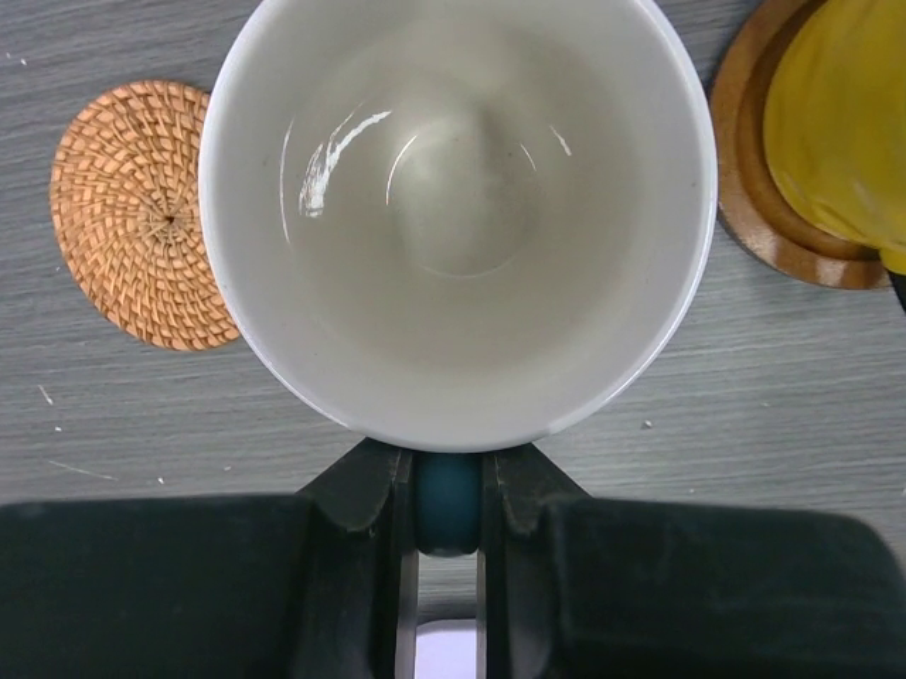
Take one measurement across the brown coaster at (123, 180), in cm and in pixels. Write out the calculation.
True size ≈ 10.3 cm
Edge pixels: (120, 87), (154, 344)
Size in the image = √((154 - 120)² + (344 - 87)²) = 259 px
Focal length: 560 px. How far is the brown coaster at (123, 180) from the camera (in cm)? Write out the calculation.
Distance = focal length × true size / size in the image = 560 × 10.3 / 259 = 22.3 cm
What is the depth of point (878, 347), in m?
0.203
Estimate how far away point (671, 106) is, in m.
0.091
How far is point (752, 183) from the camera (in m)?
0.185
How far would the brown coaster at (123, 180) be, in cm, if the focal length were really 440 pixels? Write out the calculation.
Distance = focal length × true size / size in the image = 440 × 10.3 / 259 = 17.5 cm
